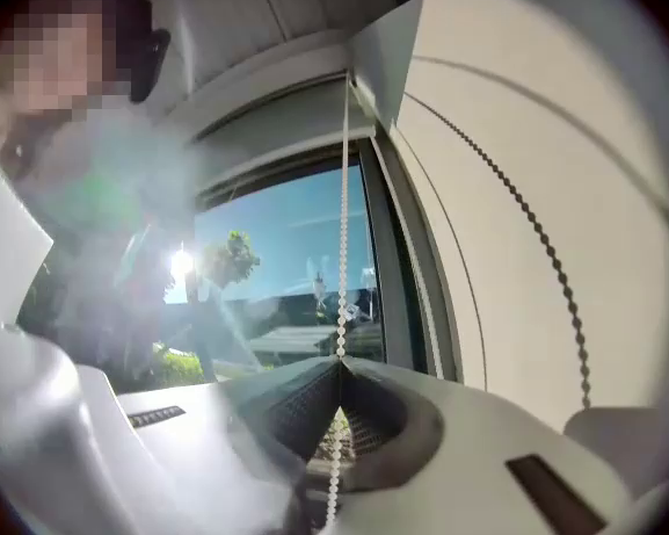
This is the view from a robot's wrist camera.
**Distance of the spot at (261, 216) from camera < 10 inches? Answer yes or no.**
No

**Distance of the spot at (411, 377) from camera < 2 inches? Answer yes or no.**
No

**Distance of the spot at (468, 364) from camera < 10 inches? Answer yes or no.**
Yes

